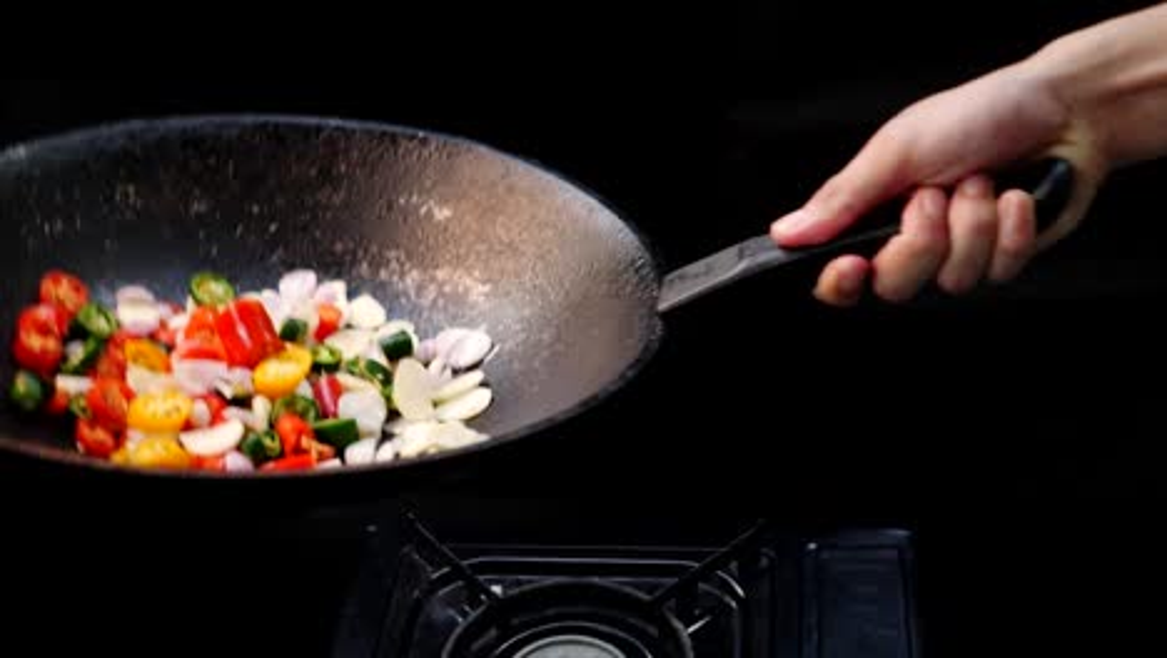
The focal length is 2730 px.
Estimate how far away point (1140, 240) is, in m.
1.431
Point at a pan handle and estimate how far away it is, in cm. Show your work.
Pixel: (861, 238)
Opposite edges: (662, 287), (1070, 178)
Span in the image = √((1070 − 662)² + (287 − 178)²) = 422 px
True span ≈ 17.5 cm
Distance = focal length × true span ÷ span in the image = 2730 × 17.5 ÷ 422 = 113.2 cm
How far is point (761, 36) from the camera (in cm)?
140.4
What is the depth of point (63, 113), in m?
1.420
